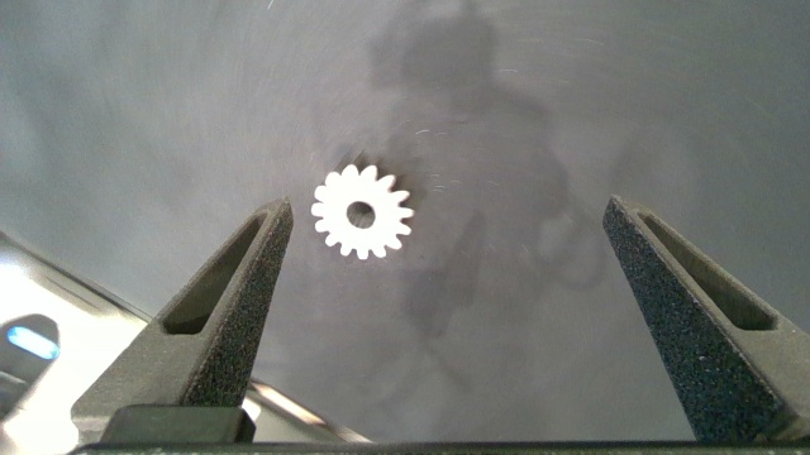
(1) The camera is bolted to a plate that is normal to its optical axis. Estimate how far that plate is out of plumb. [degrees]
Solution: 65°.
